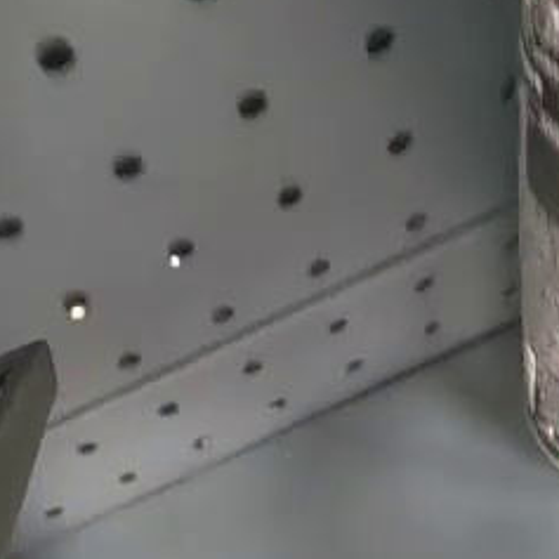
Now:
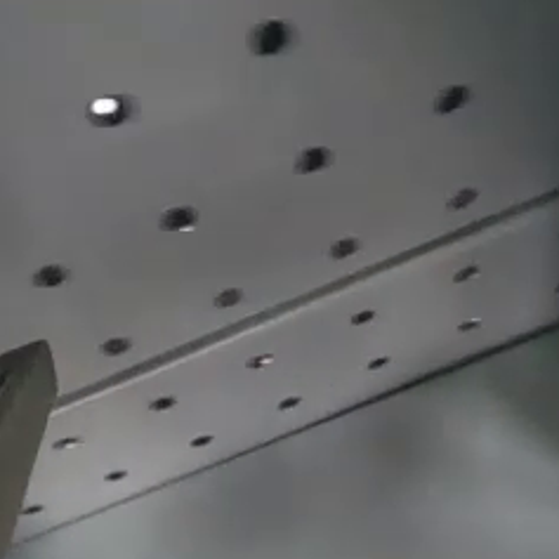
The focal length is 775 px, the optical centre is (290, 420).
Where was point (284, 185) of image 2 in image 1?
[267, 217]
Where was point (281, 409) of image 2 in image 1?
[271, 410]
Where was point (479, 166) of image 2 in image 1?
[426, 195]
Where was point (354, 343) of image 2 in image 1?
[334, 348]
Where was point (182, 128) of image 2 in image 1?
[183, 176]
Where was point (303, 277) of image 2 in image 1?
[284, 294]
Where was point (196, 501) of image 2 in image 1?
[199, 498]
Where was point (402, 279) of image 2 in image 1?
[369, 292]
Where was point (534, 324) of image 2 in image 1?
[487, 327]
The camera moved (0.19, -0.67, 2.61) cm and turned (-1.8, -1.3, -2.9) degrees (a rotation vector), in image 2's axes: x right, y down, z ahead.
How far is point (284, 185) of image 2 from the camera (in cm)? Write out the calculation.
In image 1: (267, 217)
Lens distortion: small
Corrected for the turn = (267, 217) rotated by (1.8, 1.3, 2.9) degrees = (295, 190)
Disparity in x = 295 - 284 = 11 px
Pixels from centre = 295 - 290 = 5 px
Depth = (focal length × move right - pixels from centre × move ahead) / disparity = (775 × 0.19 - 5 × 2.61) / 11 = (147.25 - 13.05) / 11 = 134.2 / 11 = 12.2 cm
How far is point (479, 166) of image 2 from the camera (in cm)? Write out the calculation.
In image 1: (426, 195)
Lens distortion: small
Corrected for the turn = (426, 195) rotated by (1.8, 1.3, 2.9) degrees = (458, 175)
Disparity in x = 458 - 479 = -21 px
Pixels from centre = 458 - 290 = 168 px
Depth = (focal length × move right - pixels from centre × move ahead) / disparity = (775 × 0.19 - 168 × 2.61) / (-21) = (147.25 - 438.48) / (-21) = -291.23 / (-21) = 13.9 cm
